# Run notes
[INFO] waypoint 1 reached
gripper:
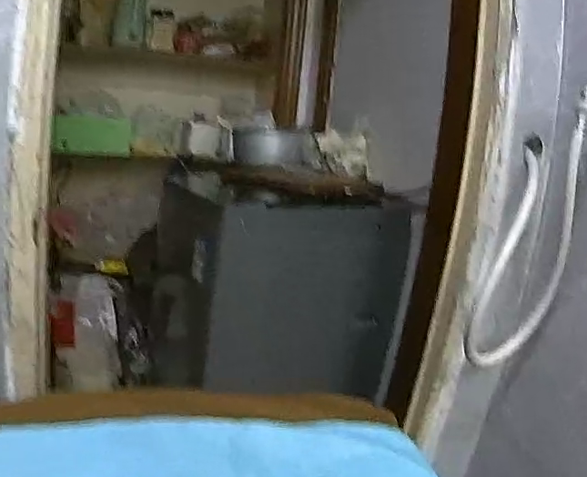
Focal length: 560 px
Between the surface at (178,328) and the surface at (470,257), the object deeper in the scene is the surface at (178,328).
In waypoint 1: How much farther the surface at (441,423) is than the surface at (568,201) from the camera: 210 millimetres.
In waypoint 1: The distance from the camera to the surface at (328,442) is 482 millimetres.
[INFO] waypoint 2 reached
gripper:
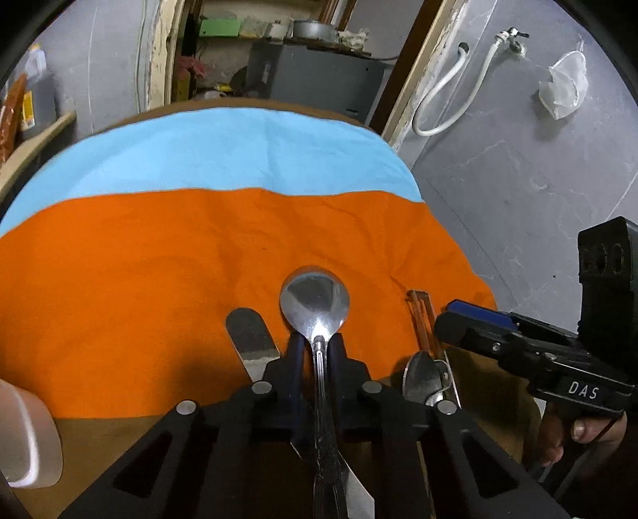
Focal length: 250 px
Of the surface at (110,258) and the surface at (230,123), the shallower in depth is the surface at (110,258).
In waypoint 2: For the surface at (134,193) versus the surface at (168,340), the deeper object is the surface at (134,193).
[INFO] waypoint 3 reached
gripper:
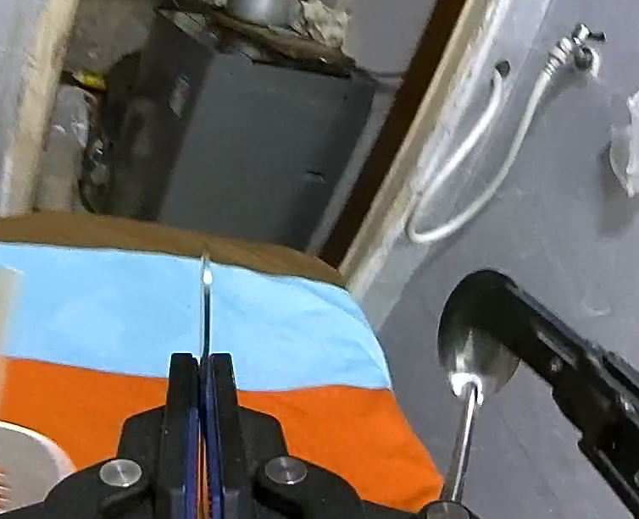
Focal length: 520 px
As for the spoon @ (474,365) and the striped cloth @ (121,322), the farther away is the striped cloth.
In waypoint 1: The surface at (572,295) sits 858 millimetres from the camera.
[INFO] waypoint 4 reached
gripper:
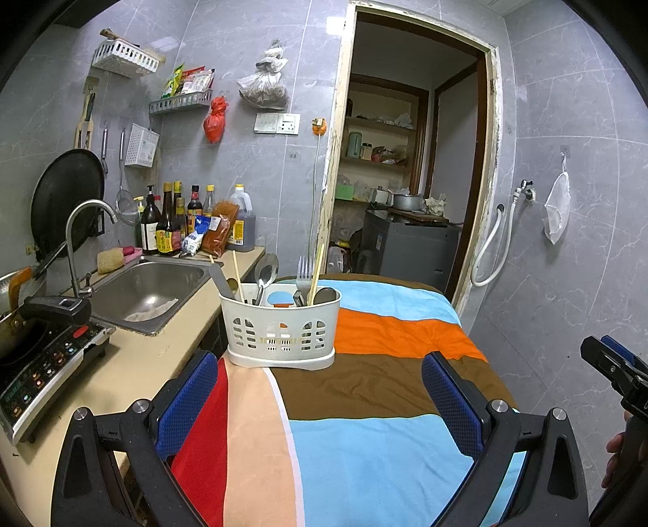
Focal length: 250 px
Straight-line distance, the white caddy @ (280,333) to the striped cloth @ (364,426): 183 millimetres.
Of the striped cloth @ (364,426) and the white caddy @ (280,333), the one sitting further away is the white caddy.
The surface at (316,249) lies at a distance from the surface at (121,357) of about 811 millimetres.
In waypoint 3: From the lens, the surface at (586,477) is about 747 millimetres away.
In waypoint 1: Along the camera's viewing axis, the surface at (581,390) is 810 millimetres out.
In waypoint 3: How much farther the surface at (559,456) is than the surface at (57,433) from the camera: 489 millimetres.
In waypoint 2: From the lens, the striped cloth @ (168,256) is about 125 millimetres away.
